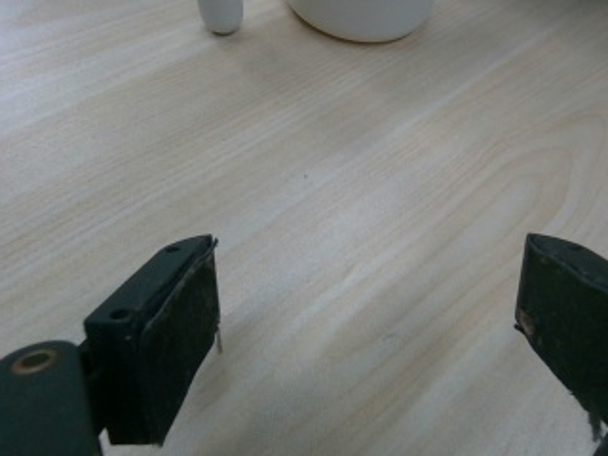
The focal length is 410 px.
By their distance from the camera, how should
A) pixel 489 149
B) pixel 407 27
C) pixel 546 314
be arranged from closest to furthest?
pixel 546 314
pixel 489 149
pixel 407 27

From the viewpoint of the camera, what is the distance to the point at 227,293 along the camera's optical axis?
0.401 ft

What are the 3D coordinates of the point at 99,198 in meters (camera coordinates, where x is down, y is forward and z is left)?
(-0.009, 0.135, 0.064)

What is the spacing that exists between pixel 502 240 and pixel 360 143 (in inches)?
2.43

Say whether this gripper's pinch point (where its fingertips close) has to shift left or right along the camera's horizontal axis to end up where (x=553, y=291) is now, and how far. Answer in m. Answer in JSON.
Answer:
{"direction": "right", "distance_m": 0.031}

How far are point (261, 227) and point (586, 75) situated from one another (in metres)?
0.17

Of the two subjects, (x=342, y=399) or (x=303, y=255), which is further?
(x=303, y=255)

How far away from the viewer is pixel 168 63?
0.550 ft

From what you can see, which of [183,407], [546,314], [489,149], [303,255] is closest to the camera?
[546,314]

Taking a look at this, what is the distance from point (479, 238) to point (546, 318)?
2.32 inches

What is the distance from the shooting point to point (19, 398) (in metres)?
0.06

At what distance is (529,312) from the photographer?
8.6 centimetres

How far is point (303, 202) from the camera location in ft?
0.46

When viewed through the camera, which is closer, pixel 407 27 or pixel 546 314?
pixel 546 314

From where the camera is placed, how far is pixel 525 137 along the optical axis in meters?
0.16

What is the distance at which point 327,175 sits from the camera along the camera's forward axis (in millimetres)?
145

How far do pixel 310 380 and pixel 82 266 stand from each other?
0.240 ft

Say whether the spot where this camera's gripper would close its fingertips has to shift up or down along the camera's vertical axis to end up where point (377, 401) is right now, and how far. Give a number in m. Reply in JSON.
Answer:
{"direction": "down", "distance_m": 0.039}

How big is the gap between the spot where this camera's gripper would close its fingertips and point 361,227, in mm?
25

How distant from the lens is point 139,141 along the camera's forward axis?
0.485ft

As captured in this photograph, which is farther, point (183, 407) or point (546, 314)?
point (183, 407)

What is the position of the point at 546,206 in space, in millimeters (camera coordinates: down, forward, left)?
(-8, 145, -89)

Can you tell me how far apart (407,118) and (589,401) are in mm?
120

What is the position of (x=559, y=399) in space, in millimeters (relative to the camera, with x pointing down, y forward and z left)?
(49, 112, -73)

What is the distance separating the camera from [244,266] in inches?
4.99

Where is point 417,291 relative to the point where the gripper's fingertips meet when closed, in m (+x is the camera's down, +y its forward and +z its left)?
(0.012, 0.013, -0.016)

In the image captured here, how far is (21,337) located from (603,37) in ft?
0.91
